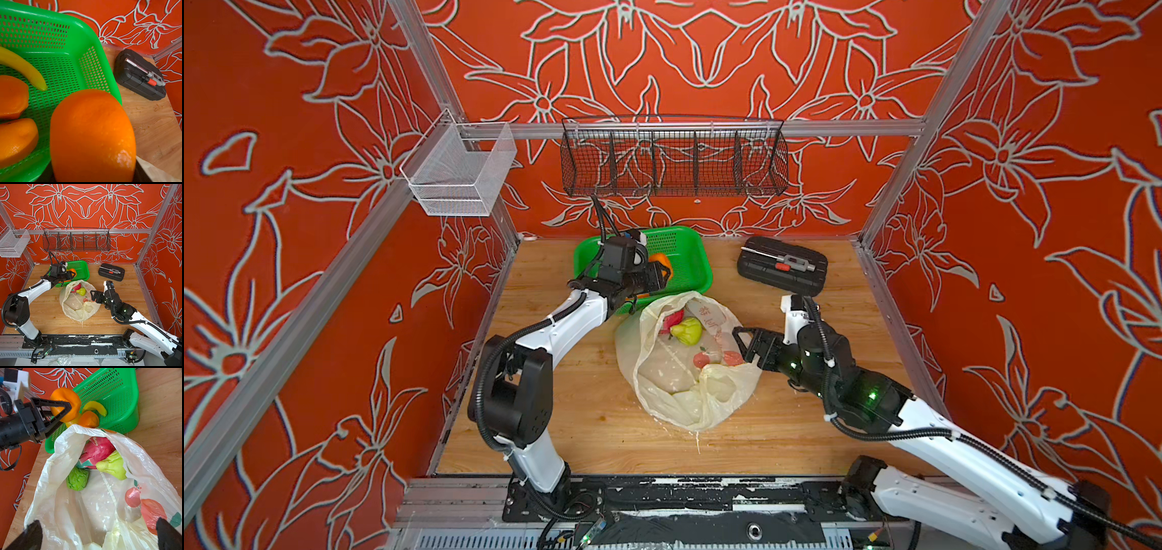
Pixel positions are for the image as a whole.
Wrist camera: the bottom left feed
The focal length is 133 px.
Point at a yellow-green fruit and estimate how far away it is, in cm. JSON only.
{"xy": [112, 466], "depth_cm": 31.8}
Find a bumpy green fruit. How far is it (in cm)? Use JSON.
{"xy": [77, 479], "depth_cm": 39.1}
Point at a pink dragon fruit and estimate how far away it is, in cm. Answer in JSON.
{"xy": [97, 450], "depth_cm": 35.1}
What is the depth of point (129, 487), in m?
0.336
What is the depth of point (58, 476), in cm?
29.7
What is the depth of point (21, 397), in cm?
28.5
